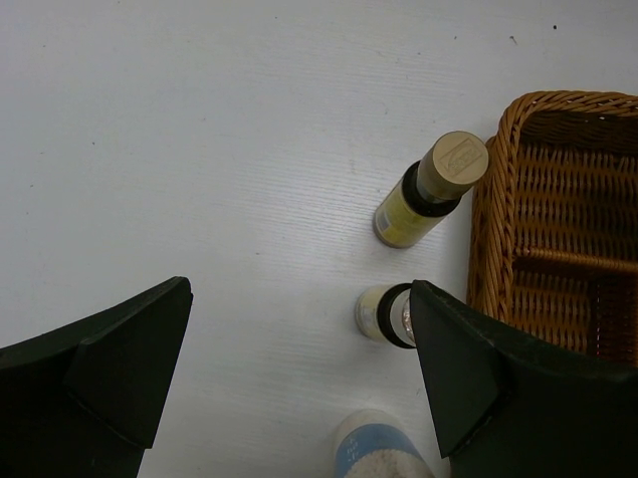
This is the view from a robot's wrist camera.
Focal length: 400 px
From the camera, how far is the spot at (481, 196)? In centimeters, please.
Roughly 32.3 centimeters

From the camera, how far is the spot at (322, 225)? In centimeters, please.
Roughly 33.8 centimeters

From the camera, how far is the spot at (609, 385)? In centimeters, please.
Roughly 4.9 centimeters

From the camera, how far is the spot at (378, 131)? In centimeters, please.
Roughly 35.3 centimeters

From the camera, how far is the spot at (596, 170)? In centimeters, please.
Roughly 33.8 centimeters

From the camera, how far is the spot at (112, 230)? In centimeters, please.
Roughly 33.7 centimeters

